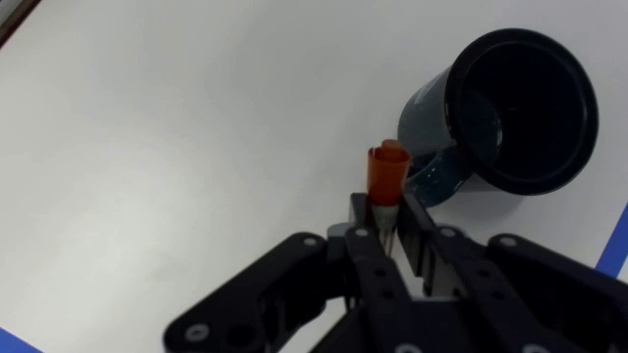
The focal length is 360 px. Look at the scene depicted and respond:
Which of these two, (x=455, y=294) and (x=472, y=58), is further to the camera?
(x=472, y=58)

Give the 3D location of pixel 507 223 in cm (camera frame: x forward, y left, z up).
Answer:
(31.3, -16.6, -4.0)

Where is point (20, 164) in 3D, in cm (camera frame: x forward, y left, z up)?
(25.9, 21.2, 0.9)

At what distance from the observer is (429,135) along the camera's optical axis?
0.237 meters

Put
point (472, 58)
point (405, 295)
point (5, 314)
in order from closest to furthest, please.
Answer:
point (405, 295) → point (472, 58) → point (5, 314)

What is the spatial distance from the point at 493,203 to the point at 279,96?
205mm

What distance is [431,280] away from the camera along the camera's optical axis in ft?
0.413

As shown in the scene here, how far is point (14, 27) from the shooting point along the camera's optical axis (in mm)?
264

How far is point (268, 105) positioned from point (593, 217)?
30.7 cm

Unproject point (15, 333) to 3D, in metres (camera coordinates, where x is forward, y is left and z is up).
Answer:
(0.252, 0.210, -0.109)

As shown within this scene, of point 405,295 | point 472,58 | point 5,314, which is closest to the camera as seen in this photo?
point 405,295

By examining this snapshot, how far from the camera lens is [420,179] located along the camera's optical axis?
0.224 m

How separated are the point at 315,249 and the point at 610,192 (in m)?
0.345

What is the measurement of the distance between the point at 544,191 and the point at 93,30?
325 mm

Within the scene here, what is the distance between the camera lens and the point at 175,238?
0.890 feet

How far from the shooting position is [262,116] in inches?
11.30

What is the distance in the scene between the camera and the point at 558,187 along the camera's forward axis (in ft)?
0.643

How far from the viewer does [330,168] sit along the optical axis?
29.2 centimetres

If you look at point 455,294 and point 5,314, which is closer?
point 455,294

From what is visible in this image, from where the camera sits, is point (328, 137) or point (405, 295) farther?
point (328, 137)

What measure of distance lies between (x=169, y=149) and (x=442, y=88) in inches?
7.84

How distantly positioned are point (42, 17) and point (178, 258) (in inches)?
8.08

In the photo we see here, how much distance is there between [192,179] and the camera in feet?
0.905
